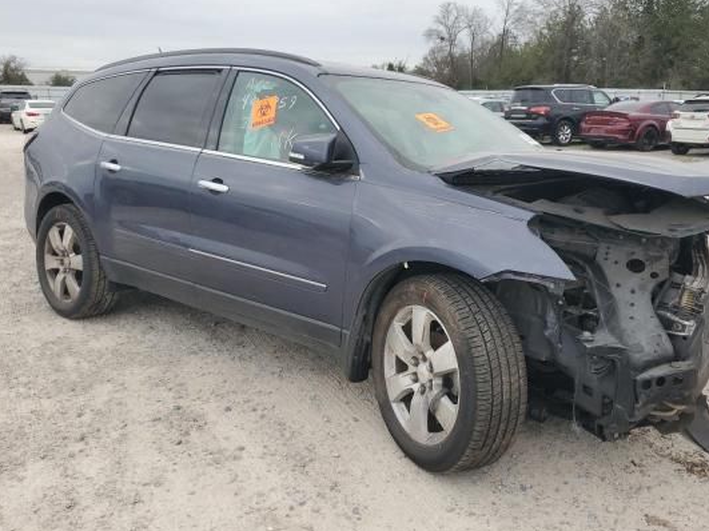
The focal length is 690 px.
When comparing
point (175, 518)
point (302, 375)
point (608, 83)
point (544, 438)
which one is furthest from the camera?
point (608, 83)

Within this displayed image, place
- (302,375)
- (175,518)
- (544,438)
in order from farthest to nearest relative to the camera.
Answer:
1. (302,375)
2. (544,438)
3. (175,518)

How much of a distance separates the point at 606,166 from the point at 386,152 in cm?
99

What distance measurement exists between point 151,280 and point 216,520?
1958 mm

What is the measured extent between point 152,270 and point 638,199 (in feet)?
9.04

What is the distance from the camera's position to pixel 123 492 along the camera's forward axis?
280cm

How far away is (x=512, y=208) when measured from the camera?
2.71 metres

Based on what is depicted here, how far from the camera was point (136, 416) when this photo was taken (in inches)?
135

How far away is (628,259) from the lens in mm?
2745

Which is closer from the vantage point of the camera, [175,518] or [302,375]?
[175,518]

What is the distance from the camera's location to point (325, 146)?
3.06 meters

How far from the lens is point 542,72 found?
6174 cm

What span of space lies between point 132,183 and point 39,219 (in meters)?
1.25

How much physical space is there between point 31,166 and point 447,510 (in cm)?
406

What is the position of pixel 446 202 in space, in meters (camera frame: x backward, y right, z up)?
(-2.87, 0.39, 0.27)

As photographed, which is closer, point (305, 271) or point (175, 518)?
point (175, 518)

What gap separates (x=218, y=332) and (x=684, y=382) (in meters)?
2.92

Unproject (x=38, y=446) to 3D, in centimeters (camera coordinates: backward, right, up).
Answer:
(-314, -143, -82)

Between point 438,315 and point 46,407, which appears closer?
point 438,315

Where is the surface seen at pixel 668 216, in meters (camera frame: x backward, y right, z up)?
(-2.79, 1.29, 0.20)

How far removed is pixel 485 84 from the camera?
6452cm

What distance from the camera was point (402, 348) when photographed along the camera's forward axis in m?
2.98

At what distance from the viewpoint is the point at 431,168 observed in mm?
3107
